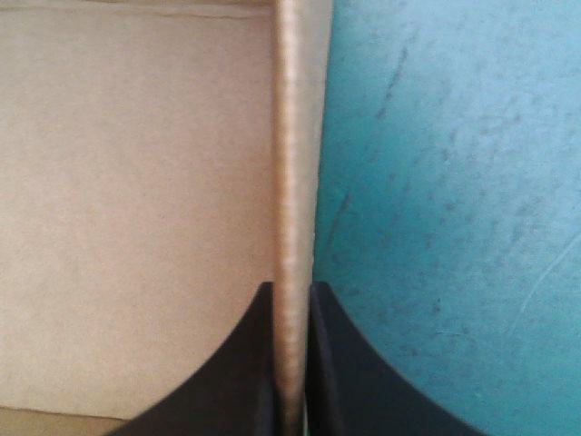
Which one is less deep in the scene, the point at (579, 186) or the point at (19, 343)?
the point at (579, 186)
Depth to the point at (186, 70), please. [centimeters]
about 15.8 cm
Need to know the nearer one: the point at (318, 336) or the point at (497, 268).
the point at (318, 336)
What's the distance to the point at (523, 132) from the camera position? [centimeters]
about 15.3 cm
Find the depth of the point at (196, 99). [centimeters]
about 16.0 cm
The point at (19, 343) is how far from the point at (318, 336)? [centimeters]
about 15.5 cm
